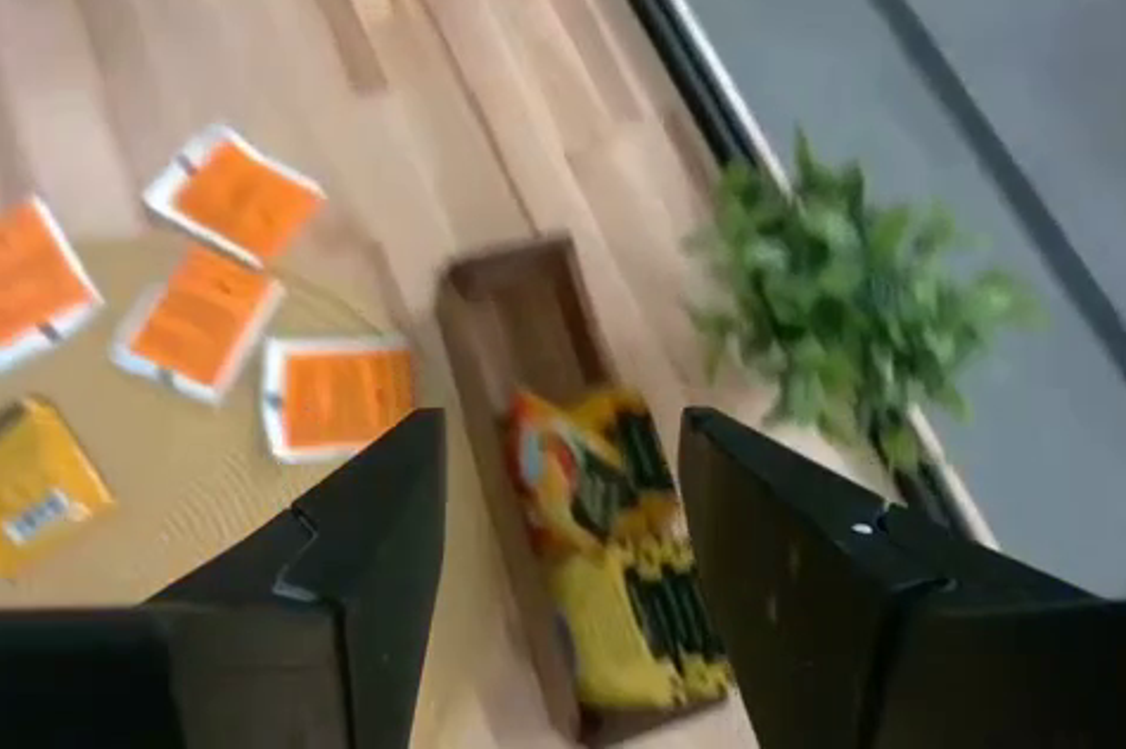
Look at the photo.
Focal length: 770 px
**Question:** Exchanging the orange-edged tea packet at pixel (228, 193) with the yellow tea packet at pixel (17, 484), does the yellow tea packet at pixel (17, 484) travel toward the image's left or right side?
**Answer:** Right

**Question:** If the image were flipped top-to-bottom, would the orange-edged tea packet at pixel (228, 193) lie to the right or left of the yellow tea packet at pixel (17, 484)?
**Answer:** Right

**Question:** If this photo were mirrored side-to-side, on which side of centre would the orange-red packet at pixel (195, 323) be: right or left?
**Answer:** Right

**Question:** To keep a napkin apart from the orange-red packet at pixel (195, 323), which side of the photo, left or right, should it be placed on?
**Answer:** Right

